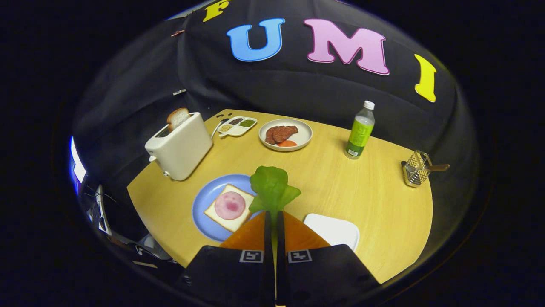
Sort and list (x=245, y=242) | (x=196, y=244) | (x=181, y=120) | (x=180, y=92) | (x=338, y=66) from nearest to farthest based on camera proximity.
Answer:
(x=245, y=242) < (x=196, y=244) < (x=181, y=120) < (x=338, y=66) < (x=180, y=92)

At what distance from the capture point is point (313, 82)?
511mm

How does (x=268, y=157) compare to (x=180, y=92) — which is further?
(x=180, y=92)

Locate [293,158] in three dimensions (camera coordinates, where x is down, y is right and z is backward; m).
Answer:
(-0.003, 0.054, -0.448)

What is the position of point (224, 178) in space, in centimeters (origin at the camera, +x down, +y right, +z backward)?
(5.8, -14.0, -35.4)

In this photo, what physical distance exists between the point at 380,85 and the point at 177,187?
0.886m

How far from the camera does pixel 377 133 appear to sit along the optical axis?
54.1 centimetres

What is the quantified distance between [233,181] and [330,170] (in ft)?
0.929

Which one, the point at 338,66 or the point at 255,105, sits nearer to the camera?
the point at 338,66

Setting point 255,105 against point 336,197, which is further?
point 255,105

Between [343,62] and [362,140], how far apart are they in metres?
0.380

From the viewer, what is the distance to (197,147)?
1.379ft

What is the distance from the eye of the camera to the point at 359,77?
0.397 meters

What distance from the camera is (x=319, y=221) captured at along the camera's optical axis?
0.913 ft

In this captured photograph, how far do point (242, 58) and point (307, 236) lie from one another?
81.3cm

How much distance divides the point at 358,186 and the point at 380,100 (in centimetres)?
44.1

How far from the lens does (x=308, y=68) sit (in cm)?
46.4

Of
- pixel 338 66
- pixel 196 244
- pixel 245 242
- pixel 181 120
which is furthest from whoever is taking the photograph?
pixel 338 66

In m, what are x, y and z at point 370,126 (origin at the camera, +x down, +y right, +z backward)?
(-0.105, 0.265, -0.321)

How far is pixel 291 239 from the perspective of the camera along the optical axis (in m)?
0.088

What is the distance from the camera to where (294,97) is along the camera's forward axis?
61.1 centimetres

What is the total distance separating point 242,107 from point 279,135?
0.456 meters

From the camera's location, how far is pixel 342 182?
36.1 centimetres
